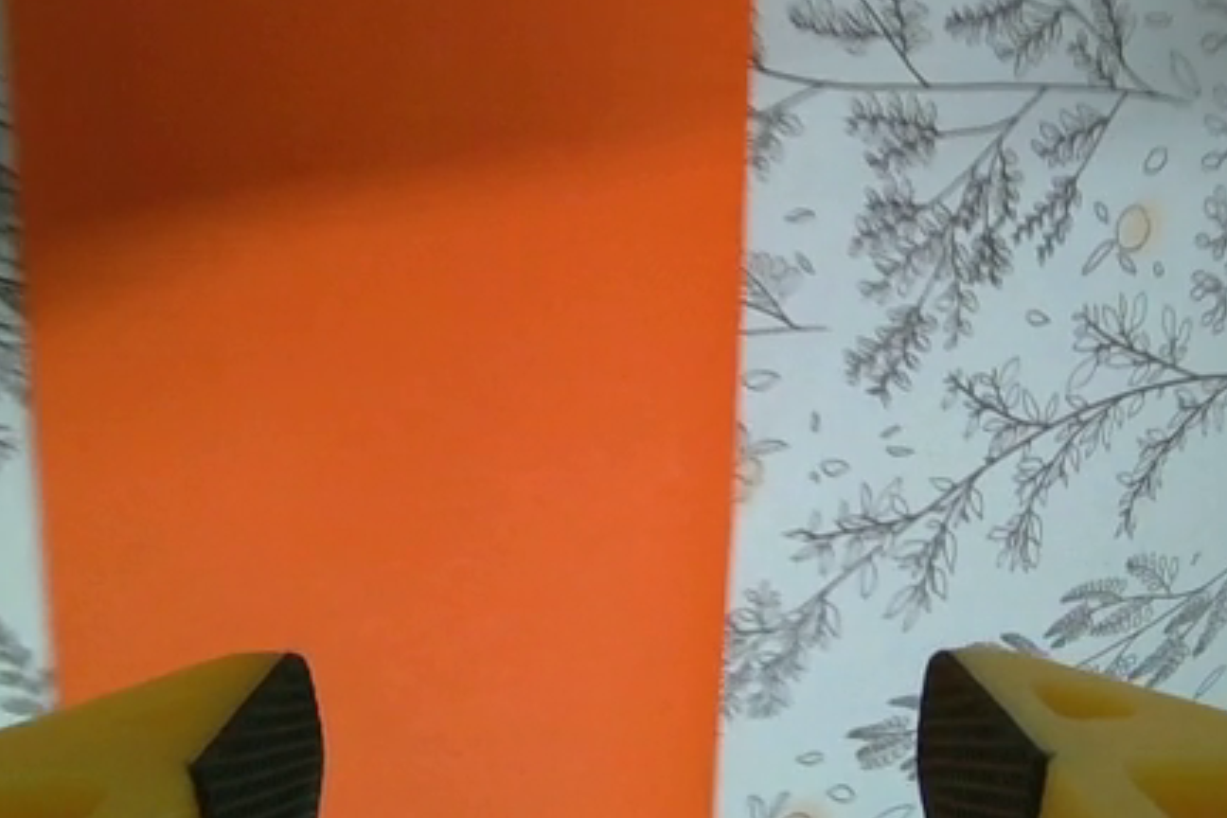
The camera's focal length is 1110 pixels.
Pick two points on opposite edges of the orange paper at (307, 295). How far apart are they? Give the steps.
Actual size ≈ 10.0 cm
Edges: (29, 295), (734, 295)
Apparent size = 734 - 29 = 705 px
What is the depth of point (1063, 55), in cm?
19.7
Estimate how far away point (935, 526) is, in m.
0.204
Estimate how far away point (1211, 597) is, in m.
0.243
